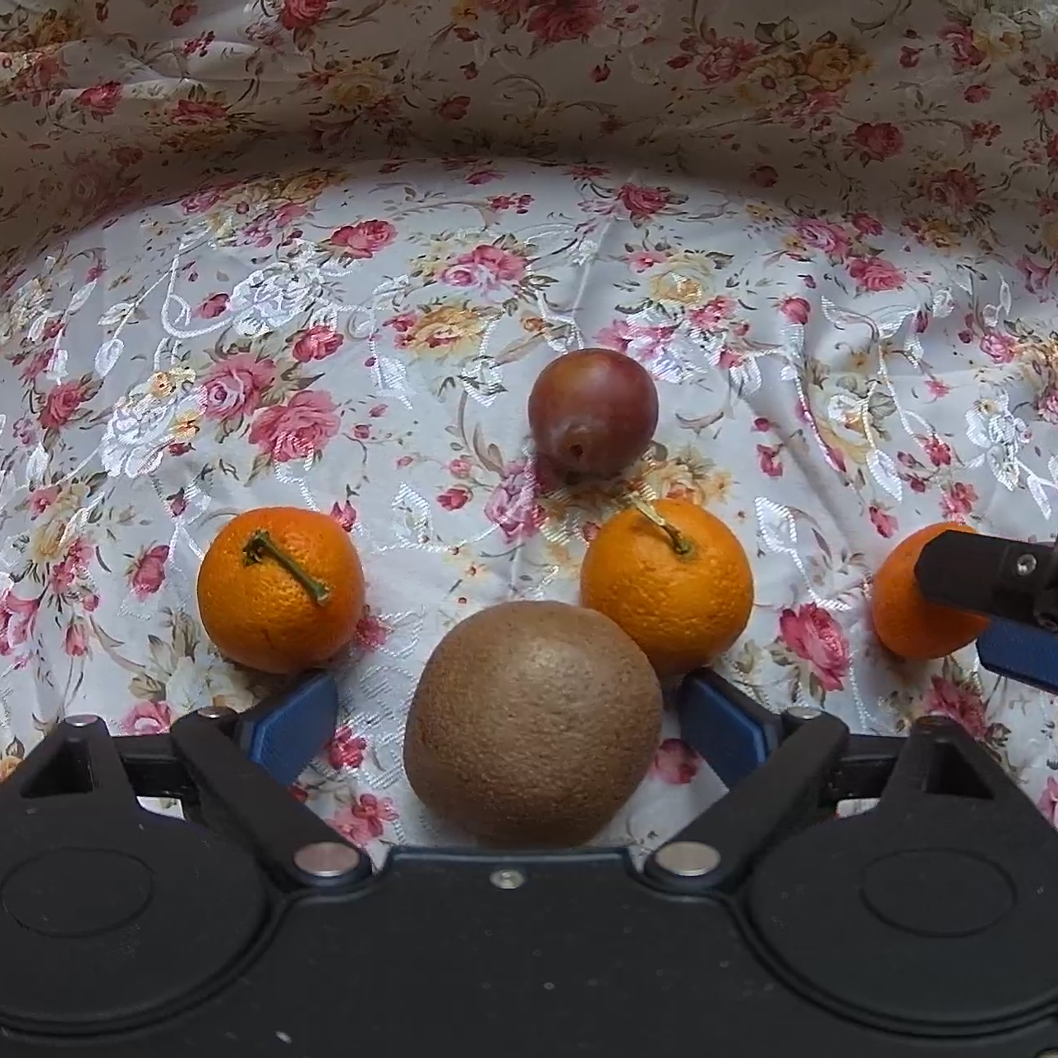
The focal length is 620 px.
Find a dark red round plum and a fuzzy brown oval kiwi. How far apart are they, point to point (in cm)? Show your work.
Dark red round plum: at (592, 411), depth ≈ 14.9 cm
Fuzzy brown oval kiwi: at (535, 726), depth ≈ 10.1 cm
Gap in the image plane ≈ 6.5 cm
Depth gap = 14.9 - 10.1 = 4.8 cm
Straight-line distance = √(gap in the image plane² + depth gap²) = √(6.5² + 4.8²) = 8.1 cm
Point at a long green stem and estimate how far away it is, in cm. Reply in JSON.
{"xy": [291, 564], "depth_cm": 12.9}
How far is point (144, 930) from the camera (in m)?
0.043
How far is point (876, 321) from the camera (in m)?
0.193
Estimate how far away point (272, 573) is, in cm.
12.8
